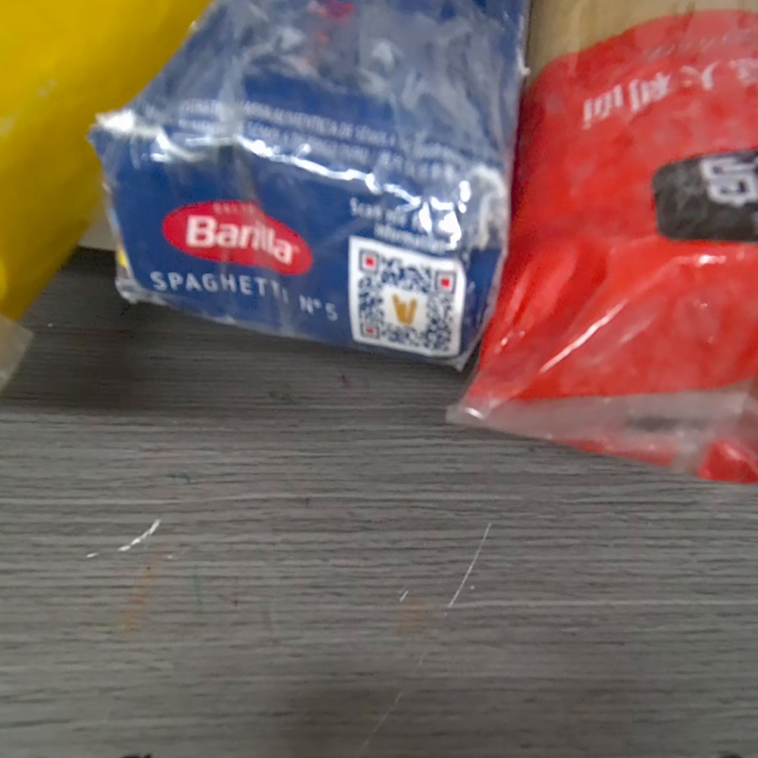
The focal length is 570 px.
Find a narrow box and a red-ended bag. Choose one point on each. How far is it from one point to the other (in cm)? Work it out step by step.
Narrow box: pixel (307, 170), depth ~ 8.6 cm
Red-ended bag: pixel (709, 239), depth ~ 7.9 cm
Difference across the image ~ 5.9 cm
Depth difference = 8.6 - 7.9 = 0.7 cm
Total distance = sqrt(difference across the image**2 + depth difference**2) = sqrt(5.9**2 + 0.7**2) = 5.9 cm
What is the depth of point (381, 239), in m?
0.089
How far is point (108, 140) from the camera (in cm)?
8.7
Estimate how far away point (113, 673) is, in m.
0.137
